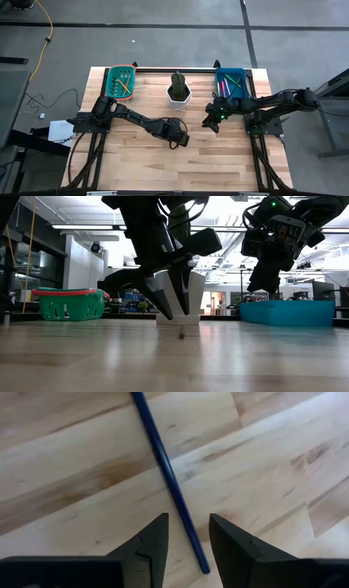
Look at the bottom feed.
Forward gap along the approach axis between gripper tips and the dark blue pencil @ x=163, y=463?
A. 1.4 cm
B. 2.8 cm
B

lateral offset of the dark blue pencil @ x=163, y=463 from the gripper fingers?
1.9 cm to the left

